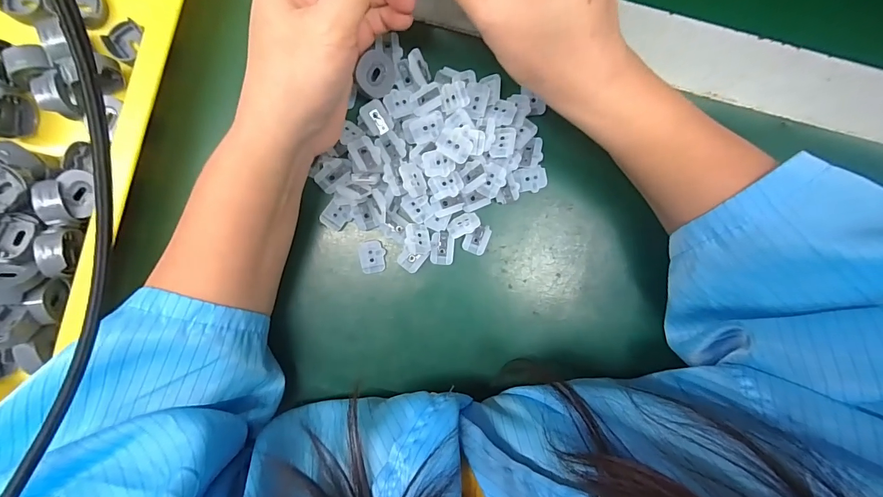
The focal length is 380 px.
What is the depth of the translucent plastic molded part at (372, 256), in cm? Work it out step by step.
Edges: (372, 240), (372, 273)
Actual size ≈ 2.3 cm
Size in the image = 273 − 240 = 33 px
Depth = focal length × actual size / size in the image = 380 × 2.3 / 33 = 26.5 cm
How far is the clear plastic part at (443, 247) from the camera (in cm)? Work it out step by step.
Edges: (441, 230), (442, 265)
Actual size ≈ 2.3 cm
Size in the image = √((442 − 441)² + (265 − 230)²) = 35 px
Depth = focal length × actual size / size in the image = 380 × 2.3 / 35 = 25.0 cm
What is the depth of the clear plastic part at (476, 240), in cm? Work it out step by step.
Edges: (485, 225), (474, 254)
Actual size ≈ 2.1 cm
Size in the image = √((485 − 474)² + (254 − 225)²) = 31 px
Depth = focal length × actual size / size in the image = 380 × 2.1 / 31 = 25.7 cm
